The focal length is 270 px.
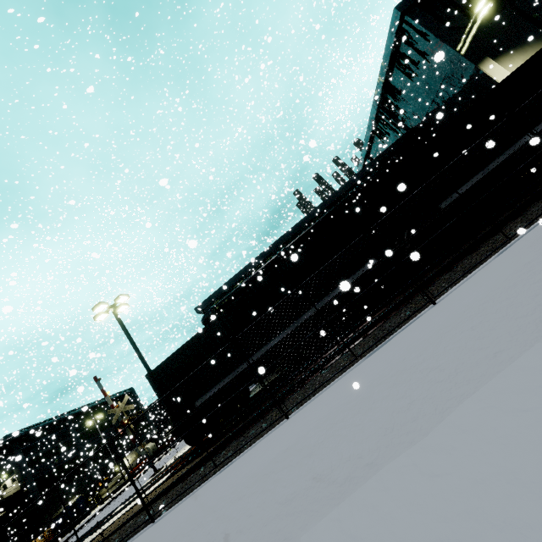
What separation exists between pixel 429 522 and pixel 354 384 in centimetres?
186

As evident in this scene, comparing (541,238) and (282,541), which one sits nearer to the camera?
(282,541)

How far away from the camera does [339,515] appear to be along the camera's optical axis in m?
1.90

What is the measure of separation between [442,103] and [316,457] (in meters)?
30.7

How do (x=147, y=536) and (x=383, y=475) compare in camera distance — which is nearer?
(x=383, y=475)

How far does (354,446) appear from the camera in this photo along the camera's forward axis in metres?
3.41

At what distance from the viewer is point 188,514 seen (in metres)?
5.08

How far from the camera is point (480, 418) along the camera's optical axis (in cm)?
176

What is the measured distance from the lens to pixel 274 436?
5.63m

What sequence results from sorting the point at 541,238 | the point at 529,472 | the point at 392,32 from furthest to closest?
the point at 392,32 → the point at 541,238 → the point at 529,472

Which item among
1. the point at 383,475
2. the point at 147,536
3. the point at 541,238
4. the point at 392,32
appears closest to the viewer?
the point at 383,475

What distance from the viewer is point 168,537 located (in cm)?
467

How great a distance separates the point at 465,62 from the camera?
19750 millimetres

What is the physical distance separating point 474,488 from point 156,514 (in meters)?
8.14

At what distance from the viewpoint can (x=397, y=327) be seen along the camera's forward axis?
599cm

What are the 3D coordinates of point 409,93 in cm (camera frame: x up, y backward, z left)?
(1735, -2650, -1354)

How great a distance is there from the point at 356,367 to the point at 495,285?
3.05 metres

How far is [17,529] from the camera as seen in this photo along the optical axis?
31.8 meters

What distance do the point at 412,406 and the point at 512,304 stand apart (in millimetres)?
1880

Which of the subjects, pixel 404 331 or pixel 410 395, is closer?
pixel 410 395

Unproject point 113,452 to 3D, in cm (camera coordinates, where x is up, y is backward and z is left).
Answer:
(-3174, -4734, 2744)

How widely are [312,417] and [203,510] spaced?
2.41 metres

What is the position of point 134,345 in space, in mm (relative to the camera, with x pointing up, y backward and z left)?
(-4568, -16516, 8335)
